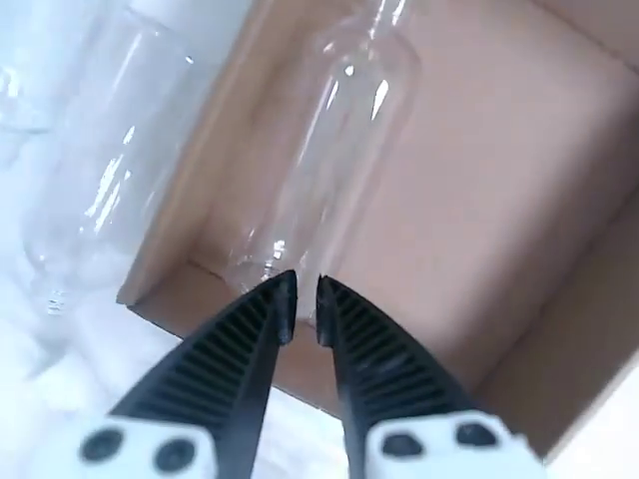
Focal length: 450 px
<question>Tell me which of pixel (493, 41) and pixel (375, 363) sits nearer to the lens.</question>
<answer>Pixel (375, 363)</answer>
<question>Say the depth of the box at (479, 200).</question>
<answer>Around 18.3cm</answer>
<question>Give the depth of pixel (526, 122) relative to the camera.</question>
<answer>Around 17.6cm</answer>
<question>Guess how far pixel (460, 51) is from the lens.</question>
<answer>Around 17.0cm</answer>
